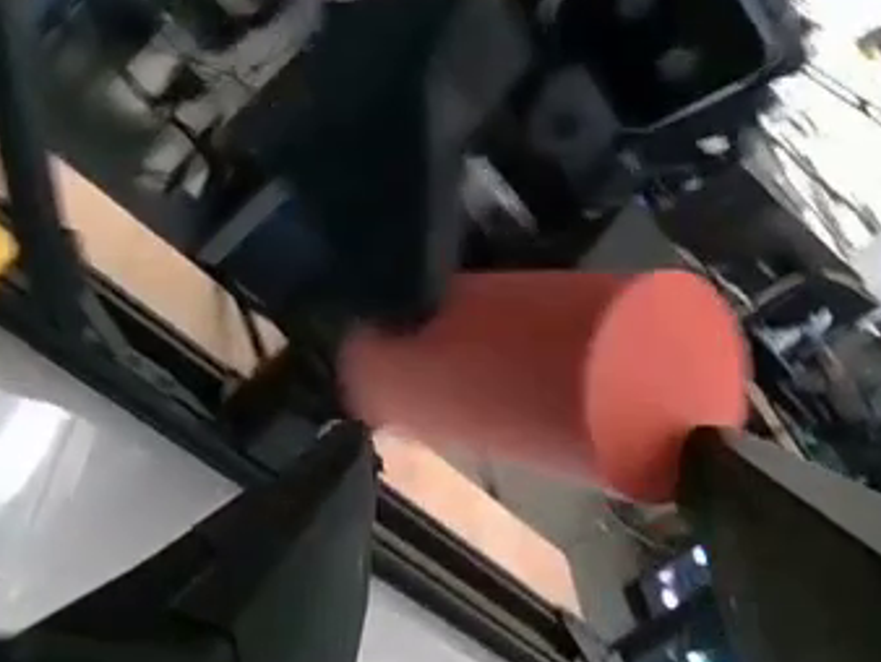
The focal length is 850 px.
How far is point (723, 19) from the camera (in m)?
0.197
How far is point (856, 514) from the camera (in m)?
0.076
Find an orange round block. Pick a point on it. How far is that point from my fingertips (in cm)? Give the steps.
Where the fingertips would meet: at (525, 466), depth: about 10.9 cm
Orange round block: at (569, 366), depth: about 10.1 cm
Forward = object depth - fingertip depth = 10.1 - 10.9 = -0.8 cm
Right of the fingertips: about 0.4 cm
Down from the fingertips: about -1.3 cm
Distance = sqrt(forward^2 + right^2 + down^2) = sqrt((-0.8)^2 + 0.4^2 + (-1.3)^2) = 1.6 cm
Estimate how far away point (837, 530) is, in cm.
7.3
